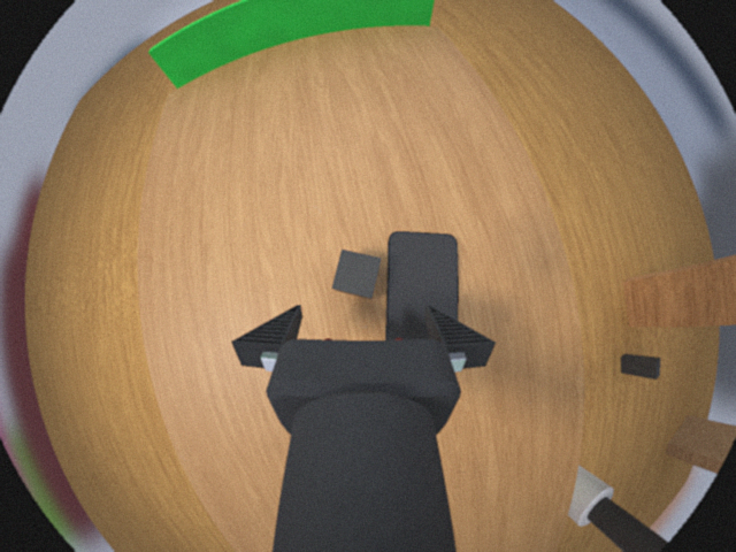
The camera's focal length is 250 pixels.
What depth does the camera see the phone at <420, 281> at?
22.7 centimeters

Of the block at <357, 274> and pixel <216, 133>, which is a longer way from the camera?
Pixel <216, 133>

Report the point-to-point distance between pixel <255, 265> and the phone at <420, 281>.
16.5 centimeters

